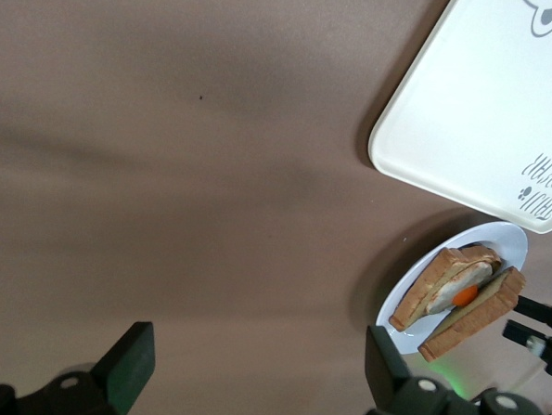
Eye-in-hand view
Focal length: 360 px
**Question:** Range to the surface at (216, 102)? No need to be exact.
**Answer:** 239 mm.

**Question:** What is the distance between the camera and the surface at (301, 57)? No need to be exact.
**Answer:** 241 mm.

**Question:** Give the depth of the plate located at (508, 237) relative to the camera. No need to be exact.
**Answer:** 411 mm.

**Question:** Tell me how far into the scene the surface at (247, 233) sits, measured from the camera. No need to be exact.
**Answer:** 309 mm.

